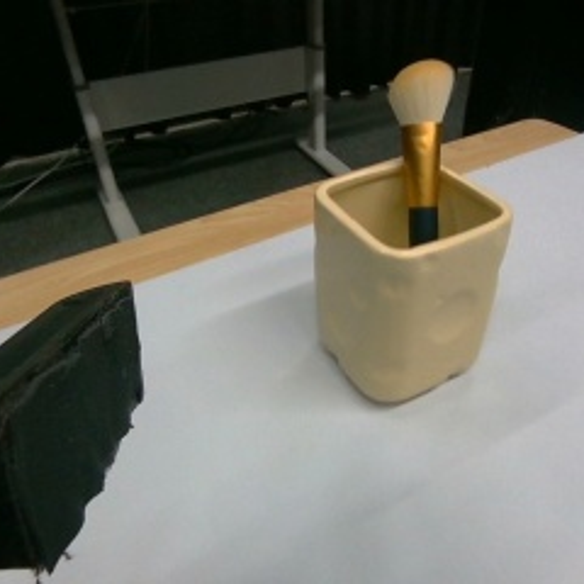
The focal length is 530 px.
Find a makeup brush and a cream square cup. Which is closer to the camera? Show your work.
Makeup brush: at (422, 83), depth ≈ 28.1 cm
Cream square cup: at (405, 298), depth ≈ 25.1 cm
Depths: 25.1 < 28.1
Closer: cream square cup
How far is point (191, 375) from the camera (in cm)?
33.1
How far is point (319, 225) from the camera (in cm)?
28.3
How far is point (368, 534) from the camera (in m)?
0.25
